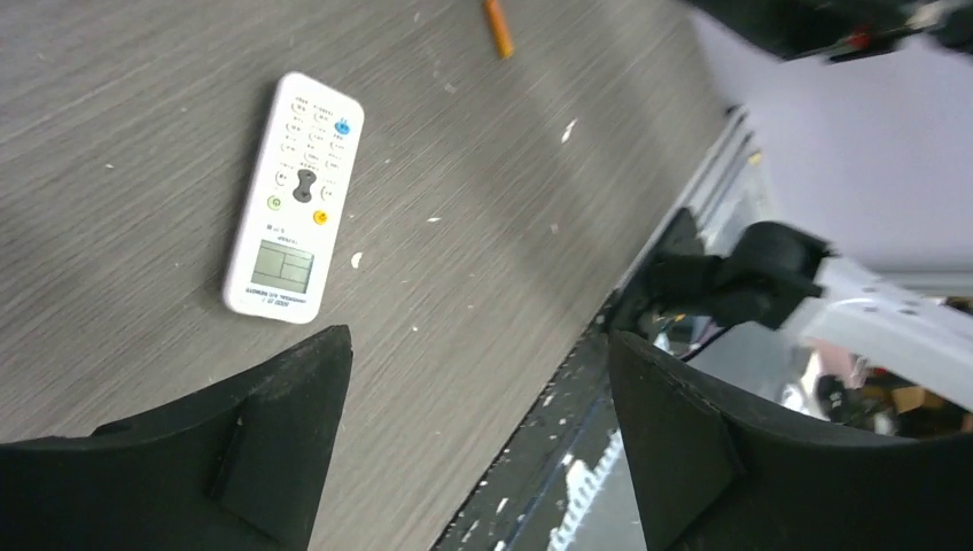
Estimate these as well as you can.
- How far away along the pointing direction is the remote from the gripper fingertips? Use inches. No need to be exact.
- roughly 5 inches
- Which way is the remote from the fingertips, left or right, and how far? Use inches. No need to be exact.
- left: 4 inches
